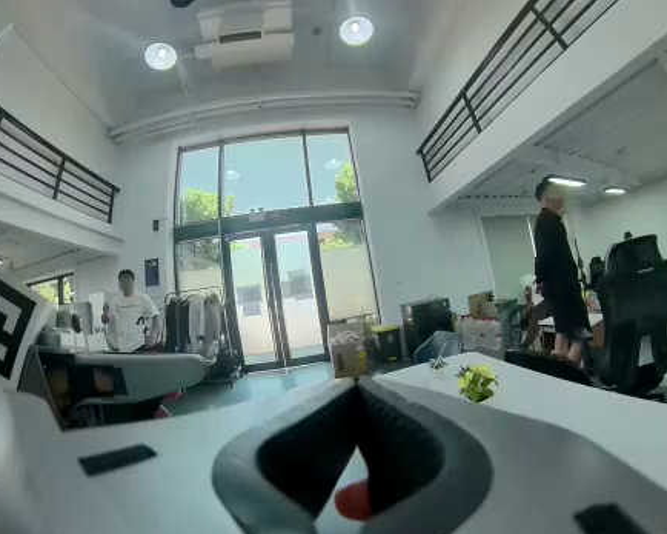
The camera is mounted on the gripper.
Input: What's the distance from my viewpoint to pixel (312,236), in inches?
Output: 153.6 in
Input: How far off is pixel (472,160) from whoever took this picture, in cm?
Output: 244.1 cm
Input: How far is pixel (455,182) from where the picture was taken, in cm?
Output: 287.9 cm
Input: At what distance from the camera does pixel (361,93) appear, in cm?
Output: 354.1 cm
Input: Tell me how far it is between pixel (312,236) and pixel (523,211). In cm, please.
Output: 440.6 cm
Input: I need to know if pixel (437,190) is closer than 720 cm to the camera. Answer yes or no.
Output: yes
